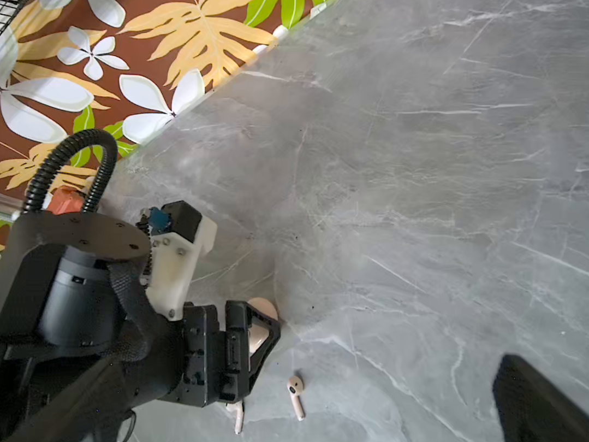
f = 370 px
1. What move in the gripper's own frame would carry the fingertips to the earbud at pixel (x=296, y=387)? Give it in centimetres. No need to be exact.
Go 1cm to the left, 23cm down and 16cm forward.
